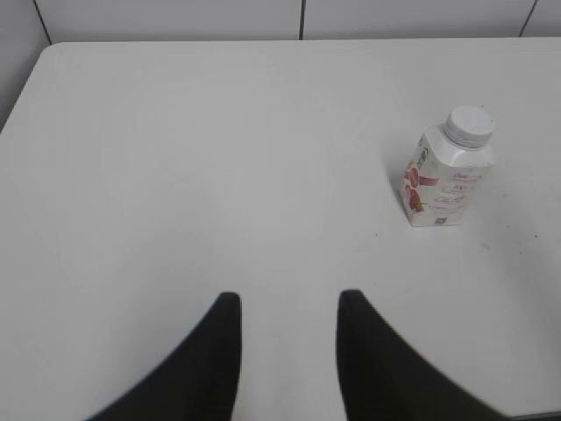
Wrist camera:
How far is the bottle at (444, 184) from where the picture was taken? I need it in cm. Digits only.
38.8
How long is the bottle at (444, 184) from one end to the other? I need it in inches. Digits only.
5.0
